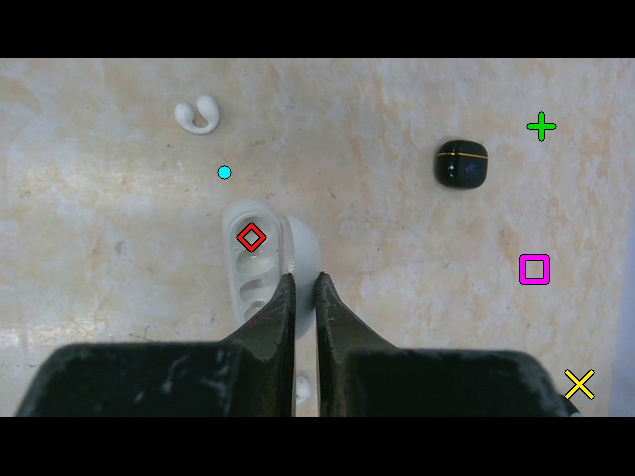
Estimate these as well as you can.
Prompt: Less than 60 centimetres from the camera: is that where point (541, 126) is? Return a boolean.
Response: True

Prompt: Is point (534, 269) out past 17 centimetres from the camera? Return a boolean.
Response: True

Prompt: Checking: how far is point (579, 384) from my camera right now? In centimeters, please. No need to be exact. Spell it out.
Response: Forty-four centimetres.

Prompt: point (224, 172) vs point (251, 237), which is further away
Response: Point (224, 172).

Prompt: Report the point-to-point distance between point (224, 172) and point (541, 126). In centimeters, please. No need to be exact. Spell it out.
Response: Thirty-five centimetres.

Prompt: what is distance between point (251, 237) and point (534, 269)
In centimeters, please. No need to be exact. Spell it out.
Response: Thirty-eight centimetres.

